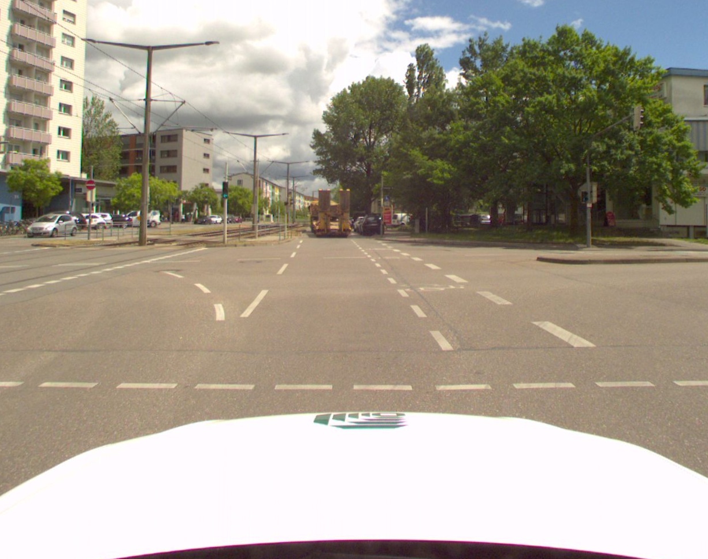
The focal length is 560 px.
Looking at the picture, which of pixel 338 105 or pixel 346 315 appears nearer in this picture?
pixel 346 315

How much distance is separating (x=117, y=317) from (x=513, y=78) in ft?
87.8

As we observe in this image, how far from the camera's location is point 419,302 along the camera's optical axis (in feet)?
30.9

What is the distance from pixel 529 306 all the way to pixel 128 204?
61.1 meters

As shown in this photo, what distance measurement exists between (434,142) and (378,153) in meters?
35.8

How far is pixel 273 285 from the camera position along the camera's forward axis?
11.8 meters

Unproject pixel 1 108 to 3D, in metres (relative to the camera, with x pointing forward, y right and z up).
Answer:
(56.81, -37.14, 17.70)

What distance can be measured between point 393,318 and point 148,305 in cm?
404

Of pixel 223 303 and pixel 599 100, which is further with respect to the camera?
pixel 599 100

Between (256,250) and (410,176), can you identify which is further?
(410,176)

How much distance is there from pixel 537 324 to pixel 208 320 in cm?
440

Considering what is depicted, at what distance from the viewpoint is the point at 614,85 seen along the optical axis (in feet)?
91.6

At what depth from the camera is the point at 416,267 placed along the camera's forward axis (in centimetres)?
1579

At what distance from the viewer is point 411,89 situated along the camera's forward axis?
233 ft

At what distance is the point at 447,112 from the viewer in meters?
44.8

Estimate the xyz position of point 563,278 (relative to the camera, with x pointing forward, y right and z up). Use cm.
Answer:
(1265, 465, 6)

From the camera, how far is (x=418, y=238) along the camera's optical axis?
122 feet

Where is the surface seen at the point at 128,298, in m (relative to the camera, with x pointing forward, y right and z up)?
(10.17, -4.07, -0.31)

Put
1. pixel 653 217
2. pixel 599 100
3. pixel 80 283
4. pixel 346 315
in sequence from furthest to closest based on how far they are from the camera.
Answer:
pixel 653 217
pixel 599 100
pixel 80 283
pixel 346 315

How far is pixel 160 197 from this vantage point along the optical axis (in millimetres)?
65052

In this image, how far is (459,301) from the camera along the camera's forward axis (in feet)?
31.2

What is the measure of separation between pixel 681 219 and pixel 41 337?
127 feet

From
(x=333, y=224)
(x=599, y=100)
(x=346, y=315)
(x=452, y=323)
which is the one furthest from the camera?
(x=333, y=224)
